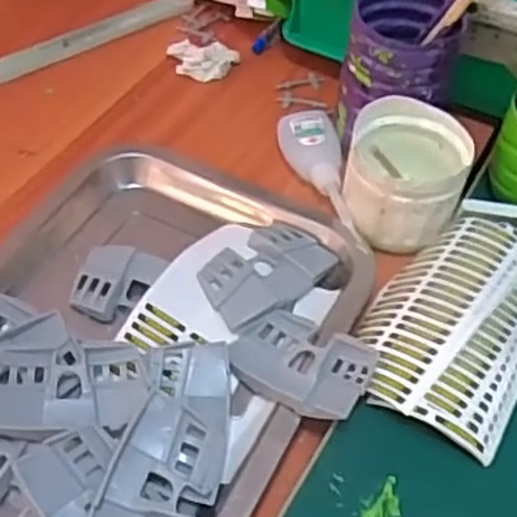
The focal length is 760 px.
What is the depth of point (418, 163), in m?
0.40
